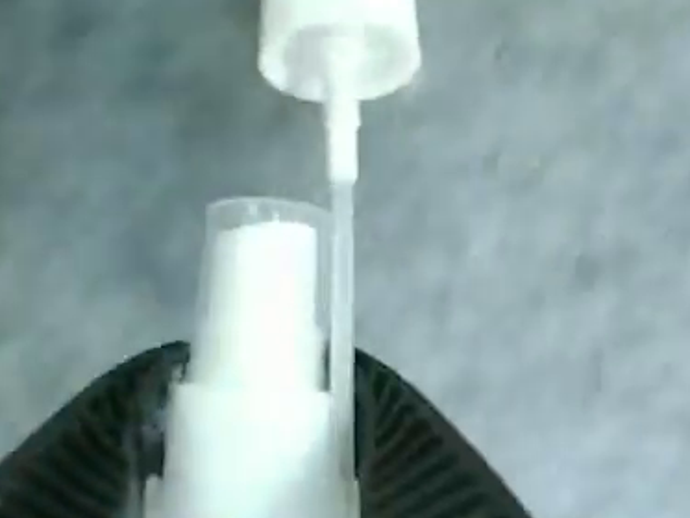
From the lens, the spot at x=246, y=333 is about 10.9 centimetres away.
Measured from the camera, the spot at x=418, y=328 is 15.8 centimetres away.
From the lens, the spot at x=640, y=63 is about 15.5 centimetres away.
From the lens, the spot at x=505, y=502 is about 9.6 centimetres away.
In this image, the depth of the spot at x=563, y=71 is roughly 15.2 centimetres.
The z-distance from the camera to the spot at x=274, y=487 is 10.8 centimetres.
In camera coordinates, the spot at x=104, y=65 has a depth of 14.7 centimetres.
